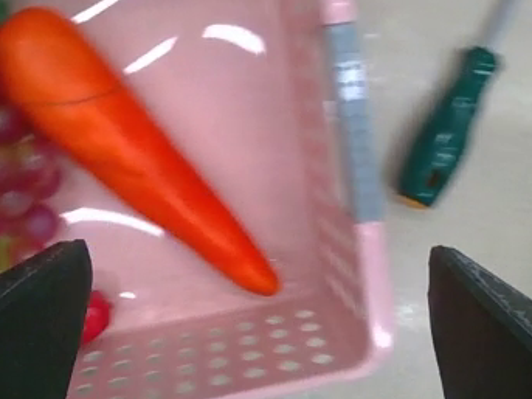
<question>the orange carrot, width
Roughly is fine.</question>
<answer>Approx. 0.04 m</answer>
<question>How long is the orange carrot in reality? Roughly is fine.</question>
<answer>Approx. 0.17 m</answer>
